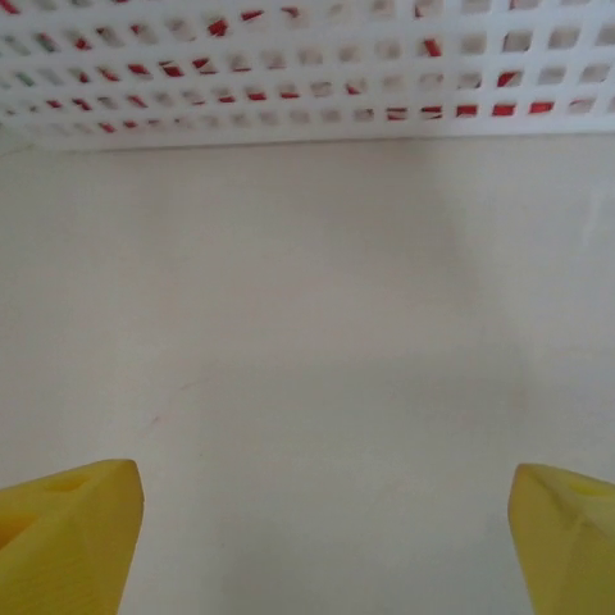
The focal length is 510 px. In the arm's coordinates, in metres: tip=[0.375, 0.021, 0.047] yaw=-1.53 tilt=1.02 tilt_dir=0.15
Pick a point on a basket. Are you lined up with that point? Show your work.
Basket: pixel (76, 73)
Spot straight below the gripper: (350, 515)
Gap right in the image ≈ -0.076 m
Gap up in the image ≈ 0.120 m
Image right, in the arm's axes = (cos(yaw), sin(yaw)) = (cos(-1.53), sin(-1.53)) = (0.041, -0.999)
Image up, in the arm's axes = (-sin(yaw), cos(yaw)) = (0.999, 0.041)
Move = gap right × image right + gap up × image up = -0.076 × (0.041, -0.999) + 0.120 × (0.999, 0.041) = (0.117, 0.081) m
Goal = tip + move = (0.375, 0.021) + (0.117, 0.081) = (0.492, 0.102) m
Distance to move = √(0.117² + 0.081²) = 0.142 m
Lined up (within 0.02 m)? 0.142 ≥ 0.02, so no
